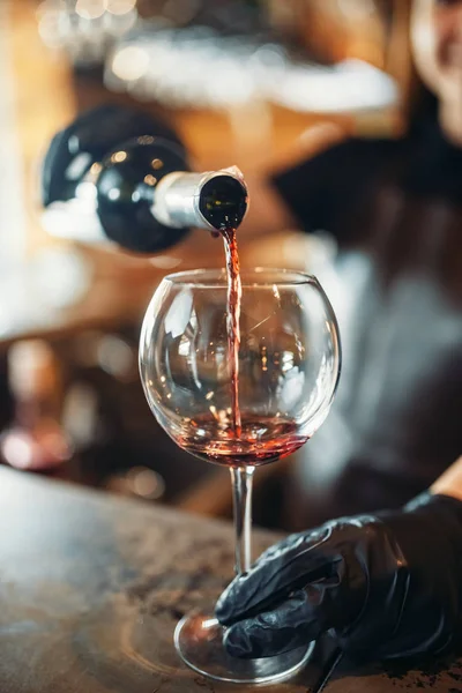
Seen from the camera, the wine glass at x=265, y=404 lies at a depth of 64 cm.
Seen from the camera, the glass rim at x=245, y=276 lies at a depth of 64 cm.
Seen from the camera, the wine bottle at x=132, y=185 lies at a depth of 75 cm.
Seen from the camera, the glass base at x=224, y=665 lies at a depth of 59 cm.
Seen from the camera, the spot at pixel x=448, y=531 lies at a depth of 62 cm.
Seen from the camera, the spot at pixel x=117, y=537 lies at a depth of 73 cm.
